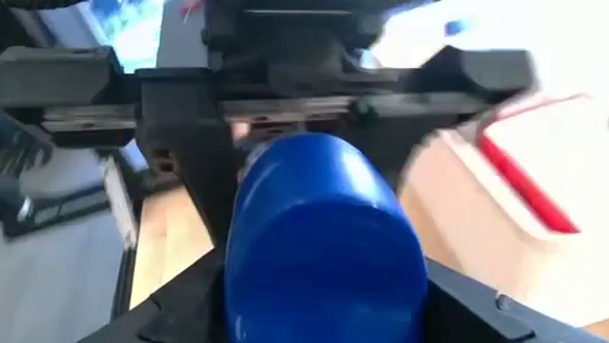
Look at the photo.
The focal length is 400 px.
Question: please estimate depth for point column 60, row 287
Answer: 1670 millimeters.

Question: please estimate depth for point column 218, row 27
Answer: 135 millimeters.

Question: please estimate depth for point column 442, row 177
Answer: 396 millimeters.

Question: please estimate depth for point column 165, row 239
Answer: 624 millimeters.

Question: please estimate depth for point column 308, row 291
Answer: 75 millimeters.

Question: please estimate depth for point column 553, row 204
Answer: 443 millimeters.

